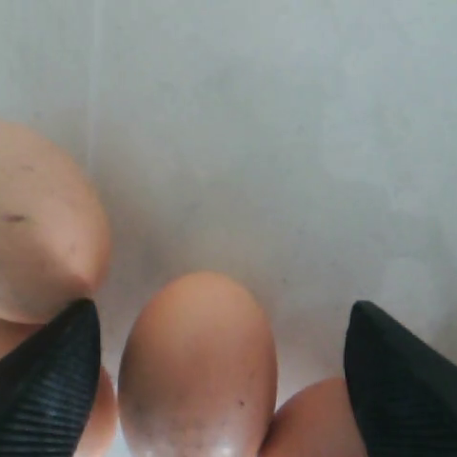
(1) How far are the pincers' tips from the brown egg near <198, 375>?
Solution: Roughly 1.6 cm.
